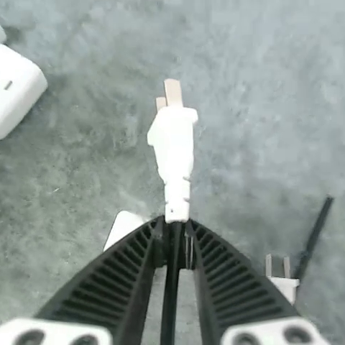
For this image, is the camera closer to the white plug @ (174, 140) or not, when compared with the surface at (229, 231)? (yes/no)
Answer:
Yes
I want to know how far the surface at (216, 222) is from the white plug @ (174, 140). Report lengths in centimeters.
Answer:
9.4 cm
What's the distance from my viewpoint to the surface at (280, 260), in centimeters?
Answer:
20.7 cm
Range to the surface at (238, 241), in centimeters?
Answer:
20.7 cm
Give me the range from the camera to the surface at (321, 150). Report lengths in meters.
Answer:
0.230 m
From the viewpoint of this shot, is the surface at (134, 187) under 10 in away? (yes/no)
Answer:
Yes
